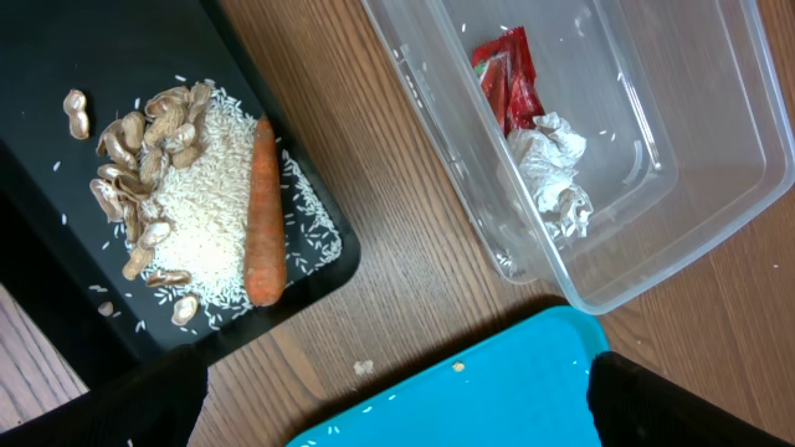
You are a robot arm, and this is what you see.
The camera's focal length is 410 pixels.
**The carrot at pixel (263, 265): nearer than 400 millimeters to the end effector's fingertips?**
yes

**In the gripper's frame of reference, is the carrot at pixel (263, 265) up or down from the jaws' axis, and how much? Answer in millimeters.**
down 67

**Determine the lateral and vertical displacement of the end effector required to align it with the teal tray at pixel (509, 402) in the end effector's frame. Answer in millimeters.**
right 97, then down 224

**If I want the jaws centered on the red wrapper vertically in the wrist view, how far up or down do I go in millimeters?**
up 53

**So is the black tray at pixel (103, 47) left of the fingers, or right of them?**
left

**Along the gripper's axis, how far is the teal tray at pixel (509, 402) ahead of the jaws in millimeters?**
178

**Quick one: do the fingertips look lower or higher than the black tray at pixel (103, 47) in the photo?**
lower

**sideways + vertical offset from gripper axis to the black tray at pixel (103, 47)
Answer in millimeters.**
left 188, then up 62

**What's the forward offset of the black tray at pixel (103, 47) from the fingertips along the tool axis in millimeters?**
206

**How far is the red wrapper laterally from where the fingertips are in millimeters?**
right 73

